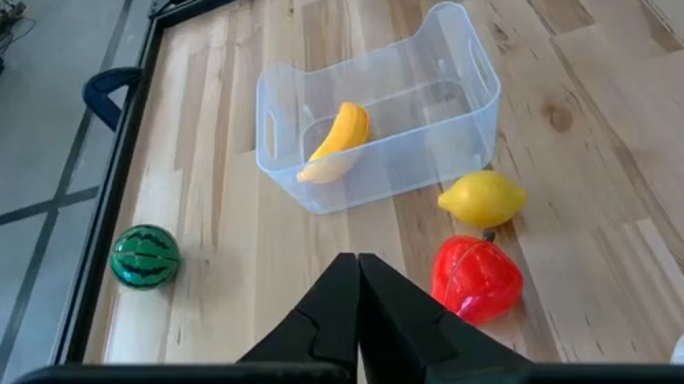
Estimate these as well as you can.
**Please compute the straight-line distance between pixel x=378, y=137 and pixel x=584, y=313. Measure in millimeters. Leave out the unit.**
235

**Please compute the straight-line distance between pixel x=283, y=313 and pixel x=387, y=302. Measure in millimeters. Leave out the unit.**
308

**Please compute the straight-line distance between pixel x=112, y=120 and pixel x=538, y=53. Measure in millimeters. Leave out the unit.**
580

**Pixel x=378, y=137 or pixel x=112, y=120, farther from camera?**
pixel x=112, y=120

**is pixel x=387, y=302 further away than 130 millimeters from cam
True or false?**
false

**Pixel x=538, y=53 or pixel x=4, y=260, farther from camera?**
pixel x=4, y=260

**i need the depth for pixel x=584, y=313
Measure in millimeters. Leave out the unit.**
298

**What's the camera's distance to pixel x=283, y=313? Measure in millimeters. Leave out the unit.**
369

